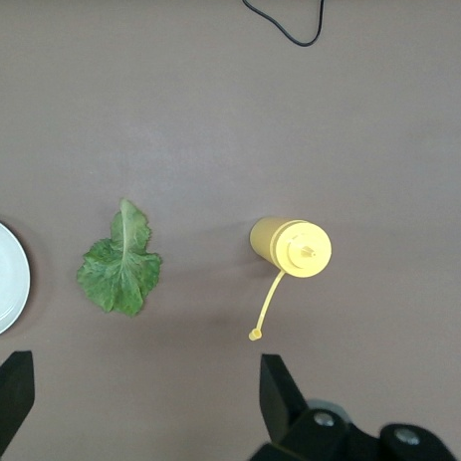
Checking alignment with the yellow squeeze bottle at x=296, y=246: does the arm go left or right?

Right, judging by the image.

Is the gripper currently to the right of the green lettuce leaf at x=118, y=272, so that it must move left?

Yes.

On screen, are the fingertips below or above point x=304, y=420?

The fingertips appear above point x=304, y=420 in the picture.

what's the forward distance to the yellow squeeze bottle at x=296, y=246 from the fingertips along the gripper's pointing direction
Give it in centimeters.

Close to 25.4 centimeters.

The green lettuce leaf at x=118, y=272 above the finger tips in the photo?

Yes.

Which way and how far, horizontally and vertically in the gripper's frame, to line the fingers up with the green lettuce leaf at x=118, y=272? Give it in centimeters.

Shift 7.1 centimeters to the left and 6.2 centimeters down.

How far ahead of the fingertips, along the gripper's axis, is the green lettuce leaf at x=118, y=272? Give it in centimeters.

Approximately 41.5 centimeters.

